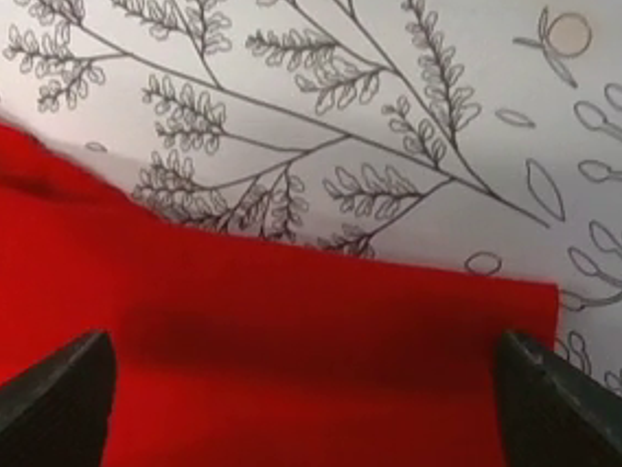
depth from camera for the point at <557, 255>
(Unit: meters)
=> Estimated at 0.148 meters.
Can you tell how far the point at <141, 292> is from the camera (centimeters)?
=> Its depth is about 17.0 centimeters.
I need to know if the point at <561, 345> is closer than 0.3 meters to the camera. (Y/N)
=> Y
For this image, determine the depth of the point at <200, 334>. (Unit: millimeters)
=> 171 millimeters.
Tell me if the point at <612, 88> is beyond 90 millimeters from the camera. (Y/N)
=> Y
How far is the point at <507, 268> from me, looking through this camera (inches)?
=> Around 6.0 inches.
